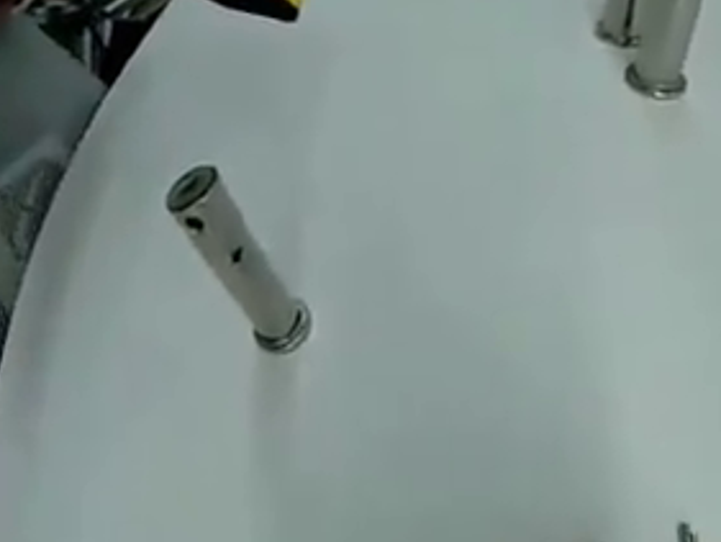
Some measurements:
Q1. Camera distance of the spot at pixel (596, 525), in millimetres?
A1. 110 mm.

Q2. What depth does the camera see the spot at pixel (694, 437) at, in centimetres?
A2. 11.4 cm.

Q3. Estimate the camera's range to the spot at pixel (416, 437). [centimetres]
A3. 13.6 cm.

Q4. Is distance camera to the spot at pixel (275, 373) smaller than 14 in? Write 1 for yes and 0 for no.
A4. 1

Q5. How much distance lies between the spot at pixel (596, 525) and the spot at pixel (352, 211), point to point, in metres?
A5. 0.126 m.

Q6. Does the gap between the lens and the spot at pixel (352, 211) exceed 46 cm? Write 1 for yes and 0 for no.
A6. 0

